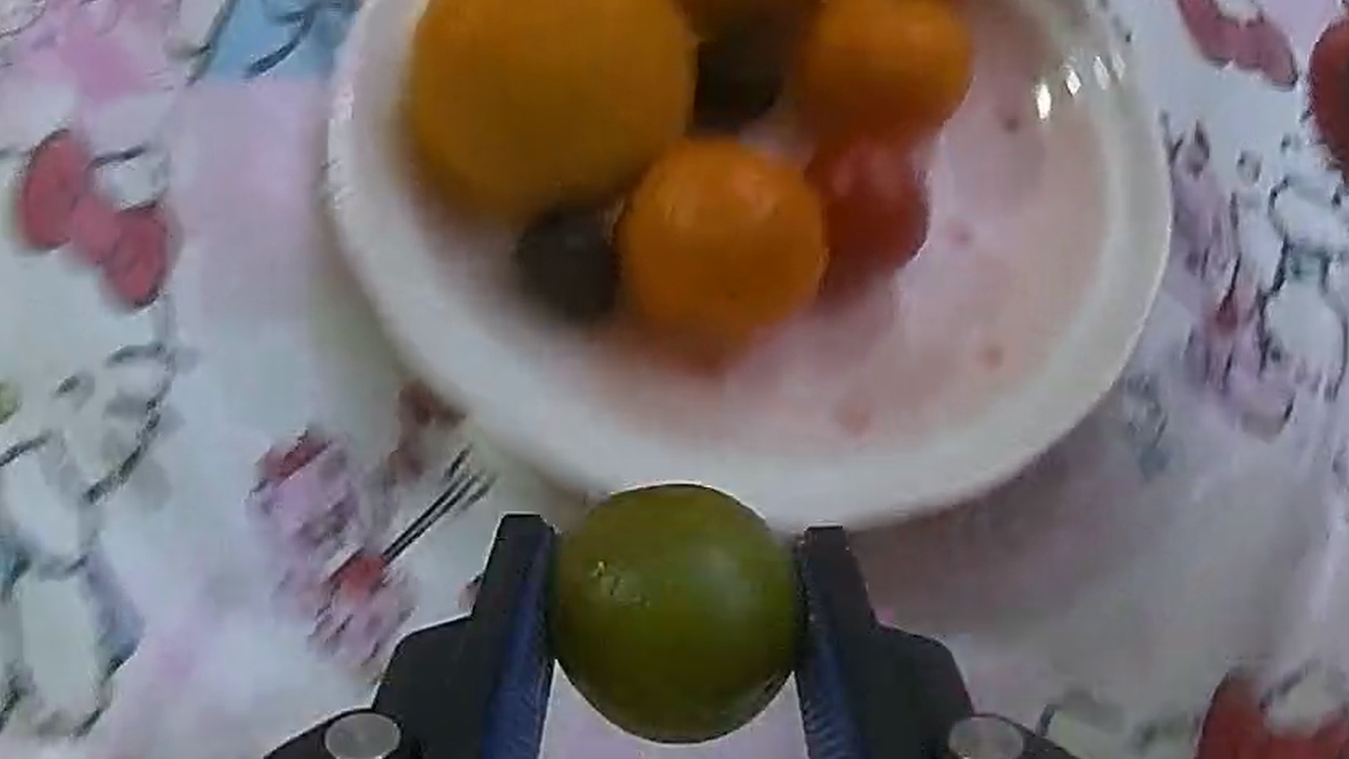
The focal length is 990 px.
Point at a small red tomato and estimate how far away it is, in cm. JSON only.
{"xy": [873, 221], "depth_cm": 21.4}
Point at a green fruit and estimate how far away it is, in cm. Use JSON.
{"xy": [676, 634], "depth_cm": 10.5}
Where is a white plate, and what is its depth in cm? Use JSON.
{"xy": [1002, 381], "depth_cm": 20.8}
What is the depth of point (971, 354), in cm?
21.9
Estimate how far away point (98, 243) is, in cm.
19.5
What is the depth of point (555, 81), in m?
0.192
